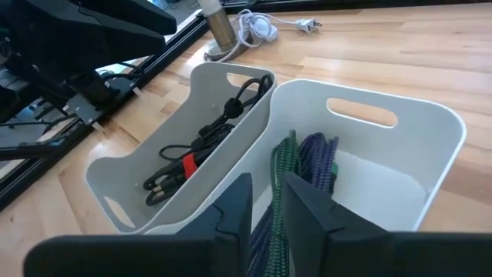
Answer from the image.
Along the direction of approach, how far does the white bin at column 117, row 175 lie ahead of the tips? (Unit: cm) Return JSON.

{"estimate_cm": 15.4}

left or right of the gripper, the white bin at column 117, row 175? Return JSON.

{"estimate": "left"}

